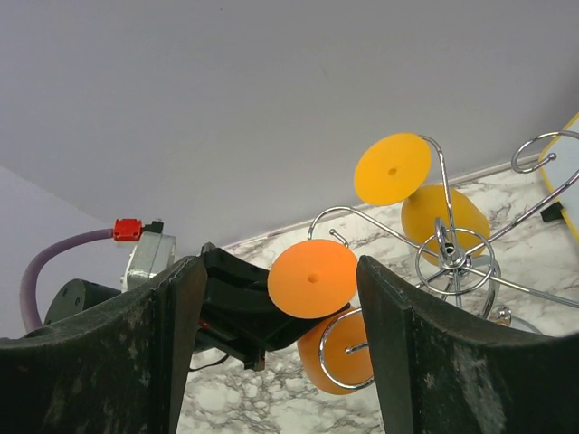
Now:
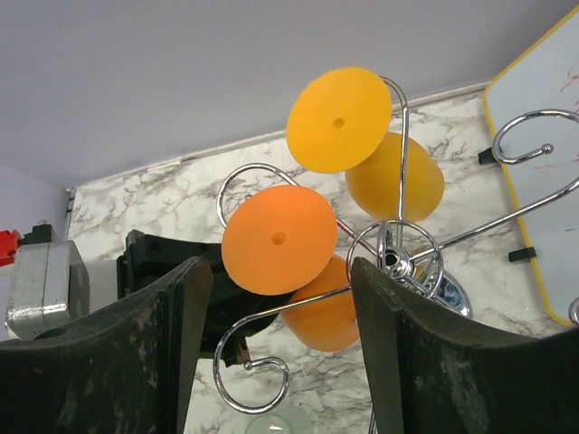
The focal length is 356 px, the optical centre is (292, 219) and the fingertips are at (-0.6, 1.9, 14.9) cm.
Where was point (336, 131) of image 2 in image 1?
[390, 177]
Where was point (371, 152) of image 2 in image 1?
[417, 187]
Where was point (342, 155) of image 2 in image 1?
[395, 192]
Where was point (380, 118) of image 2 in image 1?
[423, 164]
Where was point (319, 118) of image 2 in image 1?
[378, 170]
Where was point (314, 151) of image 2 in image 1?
[374, 192]
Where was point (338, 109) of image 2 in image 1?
[392, 162]
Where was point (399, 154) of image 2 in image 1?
[444, 193]
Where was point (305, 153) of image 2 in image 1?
[367, 194]
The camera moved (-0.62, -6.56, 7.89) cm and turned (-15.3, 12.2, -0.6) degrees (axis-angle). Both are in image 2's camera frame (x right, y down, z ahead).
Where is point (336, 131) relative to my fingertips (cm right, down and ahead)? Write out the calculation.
Match in image 1: (390, 177)
Lens distortion: small
With the camera's turn undone = (390, 177) rotated by (15.3, -12.2, 0.6) degrees = (316, 79)
Disparity in y = 79 − 131 = -52 px
Pixels from centre = 79 − 219 = -140 px
Depth = (focal length × move down − pixels from centre × move ahead) ÷ disparity = (356 × (-6.56) − (-140) × 7.89) ÷ (-52) = (-2335.36 − (-1104.6)) ÷ (-52) = -1230.76 ÷ (-52) = 23.7 cm
Right of the camera = (x − centre x) × depth ÷ focal length = (336 − 292) × 23.7 ÷ 356 = 2.9 cm
Down from the camera = (y − centre y) × depth ÷ focal length = (131 − 219) × 23.7 ÷ 356 = -5.9 cm
Offset = (right, down, depth) − fingertips = (2.9, -5.9, 23.7) − (-0.6, 1.9, 14.9) = (3.5, -7.8, 8.8) cm
Would closing now pinch that exact spot? no
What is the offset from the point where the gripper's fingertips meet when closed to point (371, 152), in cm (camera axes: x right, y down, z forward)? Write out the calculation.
Match in image 1: (417, 187)
Lens distortion: small
With the camera's turn undone = (417, 187) rotated by (15.3, -12.2, 0.6) degrees = (342, 91)
Disparity in y = 91 − 152 = -61 px
Pixels from centre = 91 − 219 = -128 px
Depth = (focal length × move down − pixels from centre × move ahead) ÷ disparity = (356 × (-6.56) − (-128) × 7.89) ÷ (-61) = (-2335.36 − (-1009.92)) ÷ (-61) = -1325.44 ÷ (-61) = 21.7 cm
Right of the camera = (x − centre x) × depth ÷ focal length = (371 − 292) × 21.7 ÷ 356 = 4.8 cm
Down from the camera = (y − centre y) × depth ÷ focal length = (152 − 219) × 21.7 ÷ 356 = -4.1 cm
Offset = (right, down, depth) − fingertips = (4.8, -4.1, 21.7) − (-0.6, 1.9, 14.9) = (5.4, -6.0, 6.8) cm
Would closing now pinch that exact spot? no
